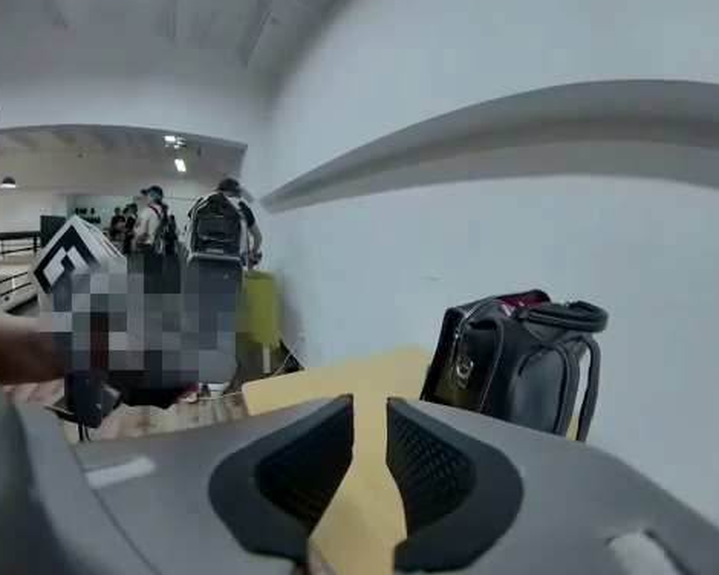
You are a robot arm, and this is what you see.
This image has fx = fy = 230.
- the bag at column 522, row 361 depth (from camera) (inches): 7
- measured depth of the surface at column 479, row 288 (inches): 25
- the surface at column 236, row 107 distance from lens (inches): 82
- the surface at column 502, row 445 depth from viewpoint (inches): 2
